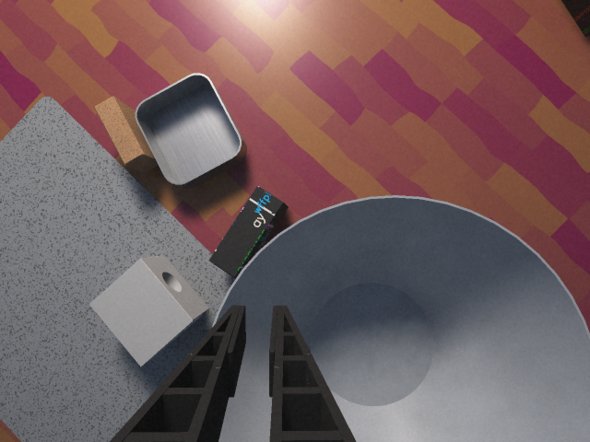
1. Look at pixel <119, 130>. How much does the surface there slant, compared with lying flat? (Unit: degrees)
About 0 deg.
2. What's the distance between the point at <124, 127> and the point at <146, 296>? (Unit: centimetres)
About 13.2 cm.
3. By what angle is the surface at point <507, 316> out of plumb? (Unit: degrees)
About 36 deg.
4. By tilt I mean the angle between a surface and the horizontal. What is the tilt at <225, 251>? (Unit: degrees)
About 0 deg.
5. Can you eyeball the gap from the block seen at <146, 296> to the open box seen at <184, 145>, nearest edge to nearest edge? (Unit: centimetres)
About 6.1 cm.
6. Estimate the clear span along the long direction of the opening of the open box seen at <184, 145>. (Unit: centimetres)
About 7.4 cm.
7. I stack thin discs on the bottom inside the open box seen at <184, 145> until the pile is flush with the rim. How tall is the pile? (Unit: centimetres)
About 2.2 cm.
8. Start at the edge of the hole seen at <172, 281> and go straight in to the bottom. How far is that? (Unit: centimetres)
About 0.6 cm.
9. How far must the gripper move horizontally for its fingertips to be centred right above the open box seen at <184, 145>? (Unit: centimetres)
About 14.4 cm.
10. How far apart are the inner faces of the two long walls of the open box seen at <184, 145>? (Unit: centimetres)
About 6.6 cm.
